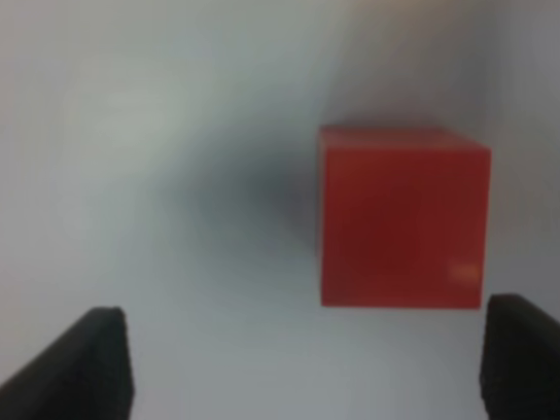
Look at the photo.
The horizontal and vertical correction to target the red block is 2.5 cm right and 1.1 cm up.
The along-axis distance from the fingertips to the red block works out to 2.9 cm.
